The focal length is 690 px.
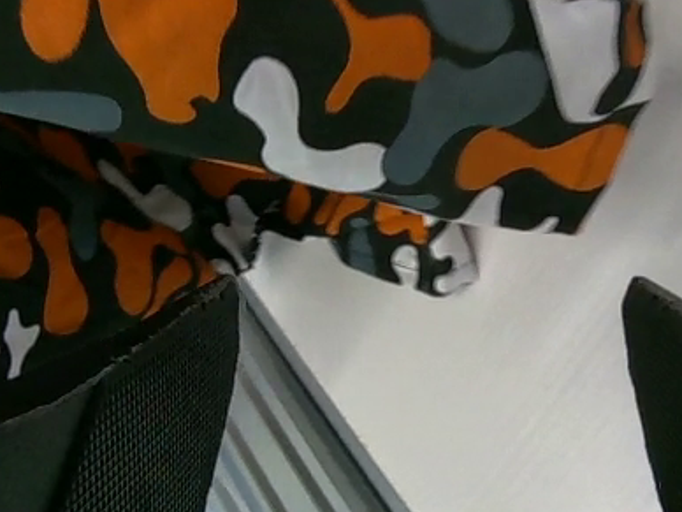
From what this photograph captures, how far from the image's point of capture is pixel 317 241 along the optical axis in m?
0.435

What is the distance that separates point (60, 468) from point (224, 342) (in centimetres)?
5.9

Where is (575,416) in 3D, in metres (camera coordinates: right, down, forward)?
(0.102, 0.071, 0.298)

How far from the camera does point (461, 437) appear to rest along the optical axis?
1.106ft

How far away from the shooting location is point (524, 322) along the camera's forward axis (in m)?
0.324

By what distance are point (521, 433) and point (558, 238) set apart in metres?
0.092

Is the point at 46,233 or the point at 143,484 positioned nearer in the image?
the point at 143,484

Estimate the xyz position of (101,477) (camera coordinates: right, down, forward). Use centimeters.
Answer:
(-3.1, 2.9, 9.4)

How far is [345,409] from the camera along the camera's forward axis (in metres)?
0.392

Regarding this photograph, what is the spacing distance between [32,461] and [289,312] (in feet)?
1.177

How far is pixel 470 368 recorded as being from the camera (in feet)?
1.117

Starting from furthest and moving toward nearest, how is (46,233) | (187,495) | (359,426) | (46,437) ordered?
(359,426)
(46,233)
(187,495)
(46,437)

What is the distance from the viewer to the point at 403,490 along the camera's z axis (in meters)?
0.355

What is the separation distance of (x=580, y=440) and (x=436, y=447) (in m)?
0.078

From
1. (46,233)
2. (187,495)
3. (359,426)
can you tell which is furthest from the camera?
(359,426)

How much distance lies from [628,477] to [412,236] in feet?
0.468

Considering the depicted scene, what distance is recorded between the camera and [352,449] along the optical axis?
1.259ft

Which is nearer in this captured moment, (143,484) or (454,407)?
(143,484)

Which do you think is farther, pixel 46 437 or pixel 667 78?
pixel 667 78

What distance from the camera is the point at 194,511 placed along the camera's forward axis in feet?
0.415

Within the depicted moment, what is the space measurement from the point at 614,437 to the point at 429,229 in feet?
0.403

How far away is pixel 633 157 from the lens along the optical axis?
30.1 cm

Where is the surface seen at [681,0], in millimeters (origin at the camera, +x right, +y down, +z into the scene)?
(151, -114, 299)
